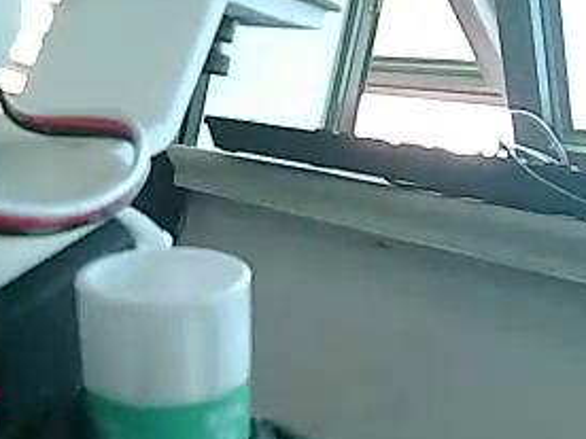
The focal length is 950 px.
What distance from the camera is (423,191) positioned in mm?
547

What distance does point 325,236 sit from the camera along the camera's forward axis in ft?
2.056

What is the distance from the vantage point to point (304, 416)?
24.64 inches

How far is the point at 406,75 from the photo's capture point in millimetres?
1316

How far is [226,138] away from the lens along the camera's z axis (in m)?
0.672

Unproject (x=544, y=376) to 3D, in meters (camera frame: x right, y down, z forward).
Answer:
(0.130, 0.082, 0.508)

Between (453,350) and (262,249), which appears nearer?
(453,350)

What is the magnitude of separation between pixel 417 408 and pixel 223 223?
0.695 ft

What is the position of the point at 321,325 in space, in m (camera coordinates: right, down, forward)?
(0.019, 0.069, 0.622)

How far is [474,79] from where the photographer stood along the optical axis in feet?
3.979

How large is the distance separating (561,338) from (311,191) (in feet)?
0.611

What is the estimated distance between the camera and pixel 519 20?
1002 millimetres

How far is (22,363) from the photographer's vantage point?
0.141 meters

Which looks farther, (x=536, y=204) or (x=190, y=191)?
(x=190, y=191)

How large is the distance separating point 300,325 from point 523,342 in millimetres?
167

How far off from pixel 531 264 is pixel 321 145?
0.534 ft
